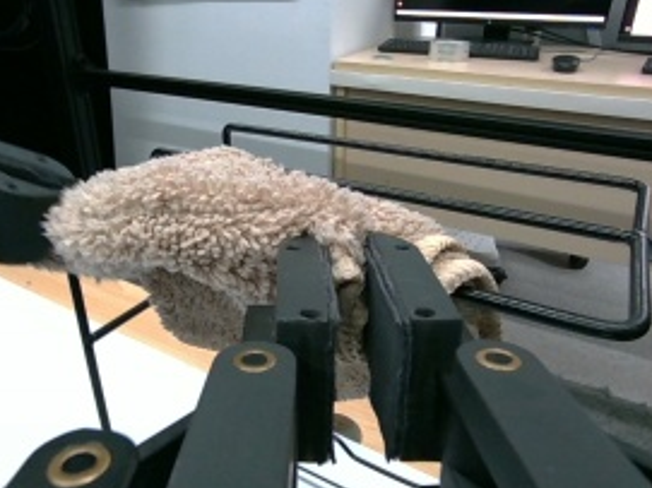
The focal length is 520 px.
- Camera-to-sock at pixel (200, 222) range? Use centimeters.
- 12 centimeters
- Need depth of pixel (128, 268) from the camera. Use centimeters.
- 14 centimeters
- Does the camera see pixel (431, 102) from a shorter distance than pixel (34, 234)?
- no
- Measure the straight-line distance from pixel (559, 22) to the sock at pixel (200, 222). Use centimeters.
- 164 centimeters
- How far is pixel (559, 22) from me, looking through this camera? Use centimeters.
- 149 centimeters
